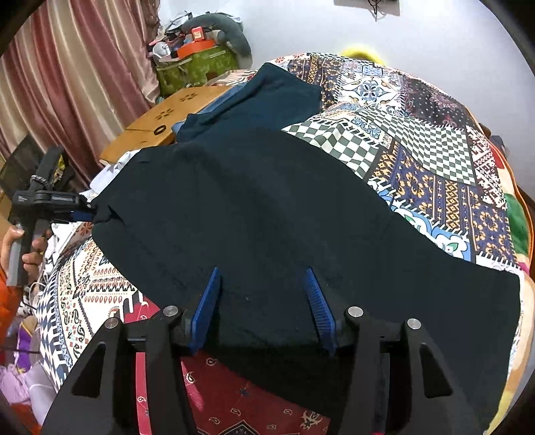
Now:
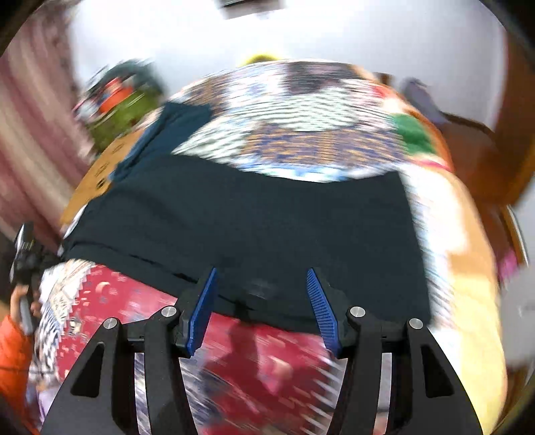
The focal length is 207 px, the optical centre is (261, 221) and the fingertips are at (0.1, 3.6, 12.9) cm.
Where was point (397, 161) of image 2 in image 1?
[509, 258]
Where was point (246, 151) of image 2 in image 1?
[379, 173]
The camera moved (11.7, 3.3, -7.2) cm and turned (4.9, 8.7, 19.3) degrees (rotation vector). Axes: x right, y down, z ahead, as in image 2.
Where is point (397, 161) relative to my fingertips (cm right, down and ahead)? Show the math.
Same point in image 1: (509, 258)
Lens distortion: too large to triangulate
Depth by eye ≈ 22.7 cm
Right of the camera ≈ 18.3 cm
Down from the camera ≈ -8.1 cm
Offset = (right, down, depth) - fingertips = (18.3, -8.1, 22.7) - (0.1, 3.6, 12.9) = (18.2, -11.7, 9.8) cm
Between the fingers? no
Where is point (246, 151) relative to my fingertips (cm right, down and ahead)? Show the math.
Same point in image 1: (379, 173)
Lens distortion: too large to triangulate
Depth by eye ≈ 33.5 cm
Right of the camera ≈ -2.5 cm
Down from the camera ≈ -11.8 cm
Offset = (right, down, depth) - fingertips = (-2.5, -11.8, 33.5) - (0.1, 3.6, 12.9) = (-2.6, -15.4, 20.6) cm
Between the fingers? no
